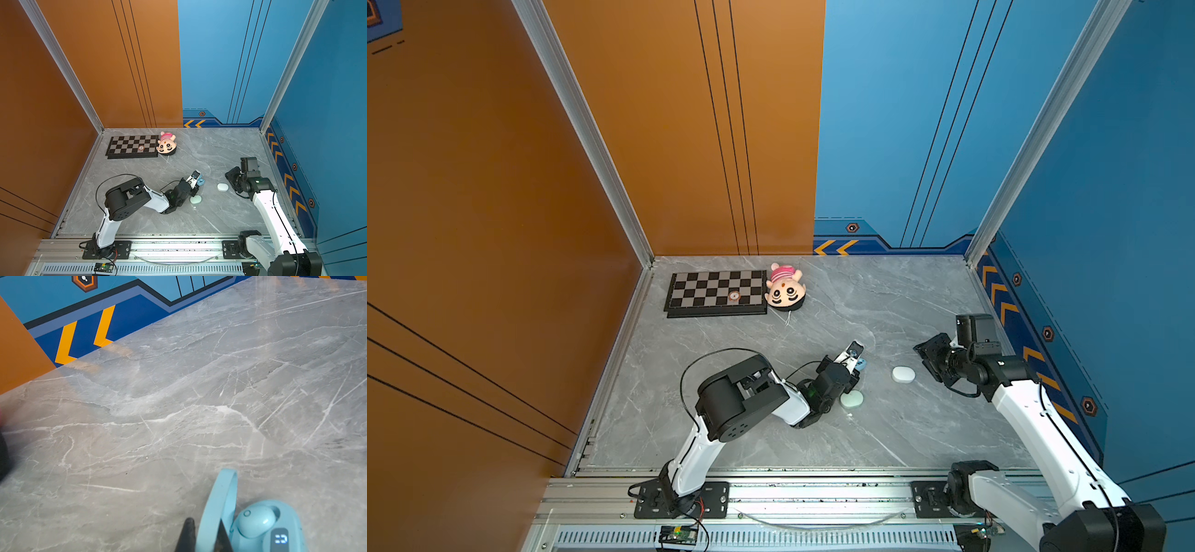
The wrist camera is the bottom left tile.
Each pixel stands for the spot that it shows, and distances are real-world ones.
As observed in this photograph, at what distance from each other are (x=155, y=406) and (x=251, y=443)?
12.5 cm

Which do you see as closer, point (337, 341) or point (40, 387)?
point (337, 341)

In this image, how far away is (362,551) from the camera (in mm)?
97

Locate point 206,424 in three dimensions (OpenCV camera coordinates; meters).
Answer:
(0.024, 0.009, 0.196)

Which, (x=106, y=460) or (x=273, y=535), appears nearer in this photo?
(x=273, y=535)

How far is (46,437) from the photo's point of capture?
0.258 metres

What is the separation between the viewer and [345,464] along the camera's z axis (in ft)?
0.424

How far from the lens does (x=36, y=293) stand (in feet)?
1.239

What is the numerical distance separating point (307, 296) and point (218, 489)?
15.78 inches

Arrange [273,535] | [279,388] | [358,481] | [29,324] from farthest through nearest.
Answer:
[29,324] → [279,388] → [358,481] → [273,535]

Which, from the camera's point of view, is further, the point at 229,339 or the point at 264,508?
the point at 229,339

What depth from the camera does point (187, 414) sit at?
214 millimetres

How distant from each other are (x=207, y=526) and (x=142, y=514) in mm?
86

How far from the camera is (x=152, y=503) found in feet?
0.507

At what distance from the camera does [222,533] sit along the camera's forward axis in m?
0.078

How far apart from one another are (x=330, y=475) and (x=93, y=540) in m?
0.178

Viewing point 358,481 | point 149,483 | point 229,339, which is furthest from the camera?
point 229,339

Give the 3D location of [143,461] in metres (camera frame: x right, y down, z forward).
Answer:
(-0.037, 0.042, 0.187)

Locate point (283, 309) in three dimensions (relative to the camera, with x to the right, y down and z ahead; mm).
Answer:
(178, -173, 329)

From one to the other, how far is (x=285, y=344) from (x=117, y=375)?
0.255 meters

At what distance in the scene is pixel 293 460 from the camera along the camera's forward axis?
0.468ft

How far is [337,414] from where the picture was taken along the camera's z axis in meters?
0.157

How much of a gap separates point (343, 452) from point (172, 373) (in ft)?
0.714
